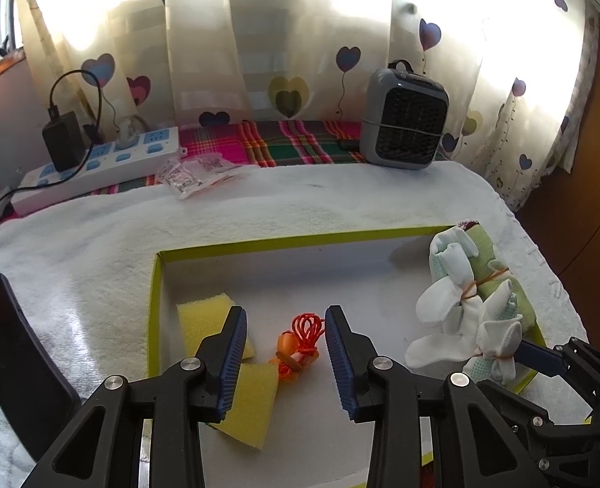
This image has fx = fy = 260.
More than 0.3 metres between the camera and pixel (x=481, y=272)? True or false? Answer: false
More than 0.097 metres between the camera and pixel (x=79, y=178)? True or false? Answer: true
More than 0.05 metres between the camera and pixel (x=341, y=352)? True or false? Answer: true
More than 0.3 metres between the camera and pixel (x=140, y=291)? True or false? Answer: false
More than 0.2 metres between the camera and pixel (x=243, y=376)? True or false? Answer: false
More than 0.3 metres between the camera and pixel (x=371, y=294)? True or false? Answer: false
